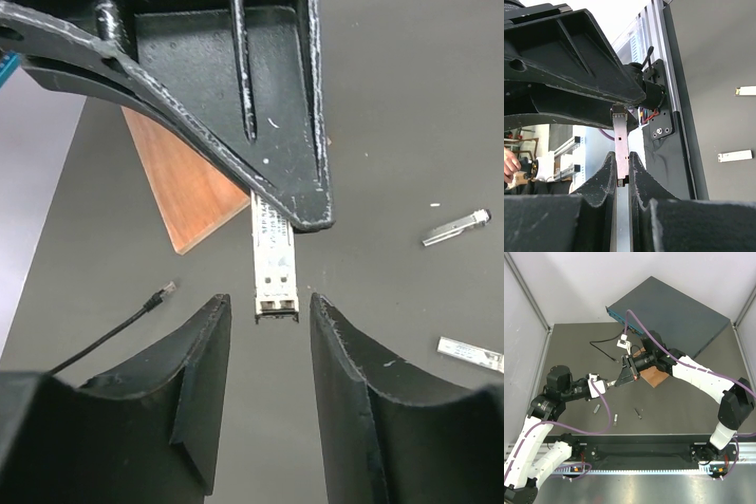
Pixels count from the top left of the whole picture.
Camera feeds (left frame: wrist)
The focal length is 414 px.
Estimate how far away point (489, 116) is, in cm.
38.0
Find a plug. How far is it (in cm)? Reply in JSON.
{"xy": [152, 301], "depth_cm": 47.8}
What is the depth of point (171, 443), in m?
0.068
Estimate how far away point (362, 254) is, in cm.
40.3
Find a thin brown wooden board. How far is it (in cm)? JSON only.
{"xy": [192, 192], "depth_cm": 51.4}
